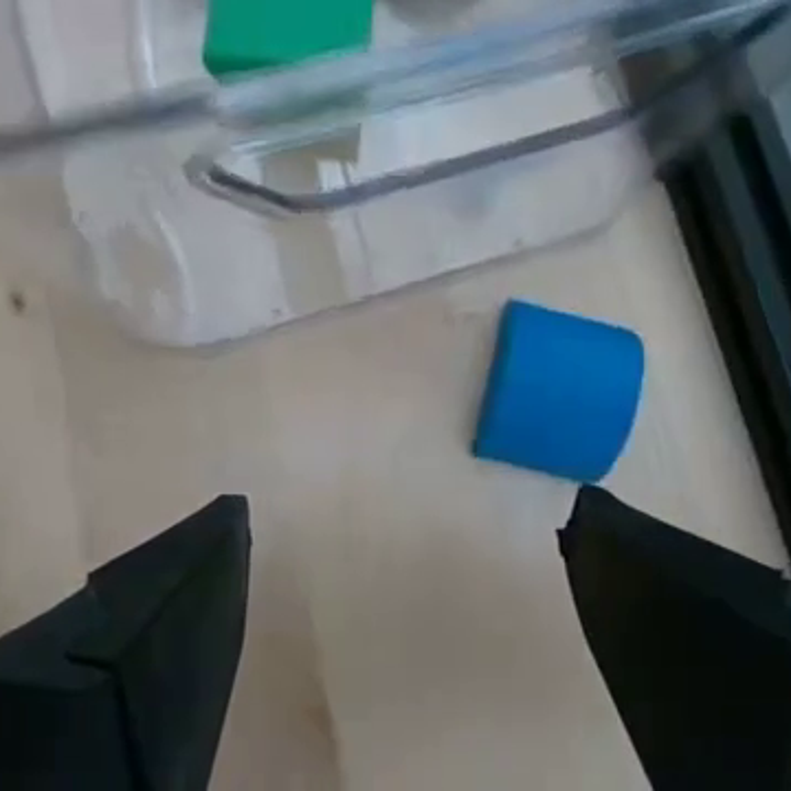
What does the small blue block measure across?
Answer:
Side to side, the width of the small blue block is about 3.3 cm.
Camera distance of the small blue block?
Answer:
Along the camera's viewing axis, the small blue block is 15.6 cm out.
